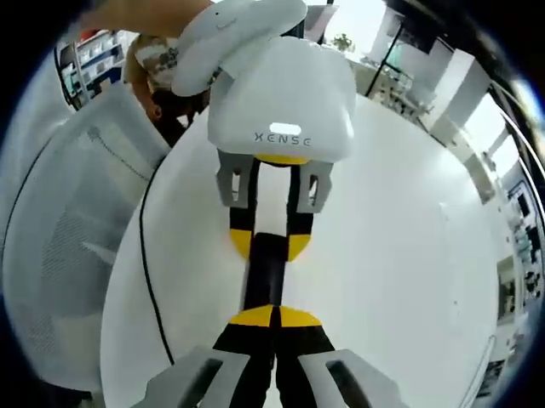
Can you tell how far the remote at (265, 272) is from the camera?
around 178 millimeters

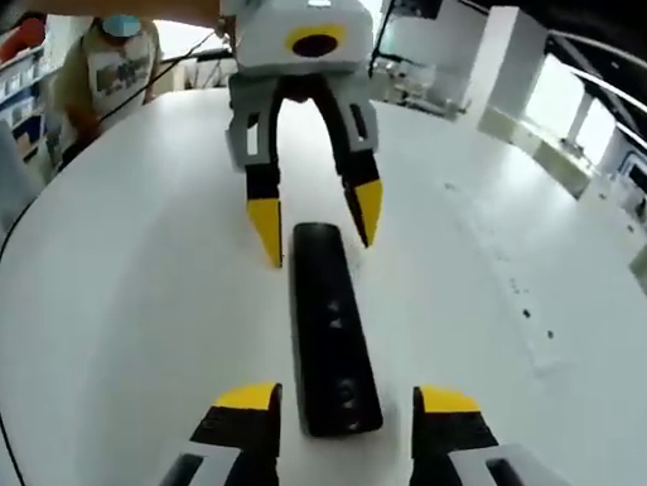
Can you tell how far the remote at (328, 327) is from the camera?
around 142 millimeters

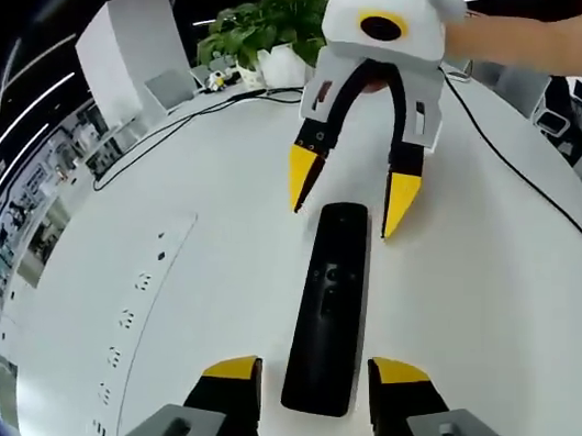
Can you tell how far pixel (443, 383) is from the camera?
around 89 millimeters

